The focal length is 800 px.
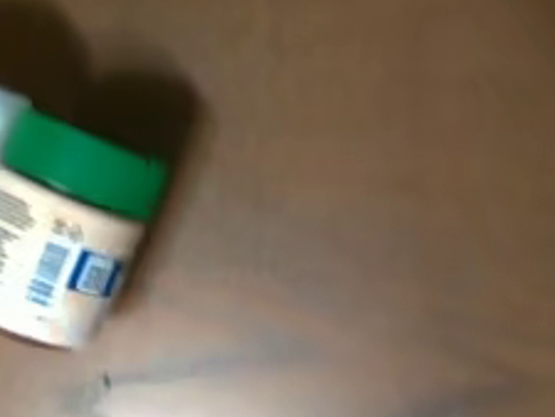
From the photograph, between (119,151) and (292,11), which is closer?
(119,151)

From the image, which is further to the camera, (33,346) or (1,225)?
(33,346)

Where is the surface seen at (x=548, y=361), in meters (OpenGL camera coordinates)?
(0.104, -0.060, -0.330)

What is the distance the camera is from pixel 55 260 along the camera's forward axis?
293 mm

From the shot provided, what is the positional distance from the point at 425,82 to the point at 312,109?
46 millimetres

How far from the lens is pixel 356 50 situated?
34.4 cm

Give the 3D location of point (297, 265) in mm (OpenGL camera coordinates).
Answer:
(7, -24, -344)

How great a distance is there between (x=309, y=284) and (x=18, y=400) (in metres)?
0.147

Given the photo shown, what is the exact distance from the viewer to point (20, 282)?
292 mm

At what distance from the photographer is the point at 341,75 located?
0.344 meters

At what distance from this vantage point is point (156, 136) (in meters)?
0.354

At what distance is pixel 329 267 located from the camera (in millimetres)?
342

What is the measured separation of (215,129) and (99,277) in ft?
0.285

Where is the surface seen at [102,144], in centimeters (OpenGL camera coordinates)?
(-6.5, 2.4, -29.4)

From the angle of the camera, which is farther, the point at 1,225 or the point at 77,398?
the point at 77,398

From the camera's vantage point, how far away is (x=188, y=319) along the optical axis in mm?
350

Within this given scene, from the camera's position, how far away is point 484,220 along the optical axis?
33.5 centimetres

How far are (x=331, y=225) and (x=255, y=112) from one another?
58 mm

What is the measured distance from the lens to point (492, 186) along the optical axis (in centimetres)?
33.5

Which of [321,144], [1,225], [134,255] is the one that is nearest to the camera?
[1,225]

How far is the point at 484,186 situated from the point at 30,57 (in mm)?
207

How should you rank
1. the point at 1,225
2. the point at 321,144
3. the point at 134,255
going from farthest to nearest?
the point at 321,144 > the point at 134,255 > the point at 1,225
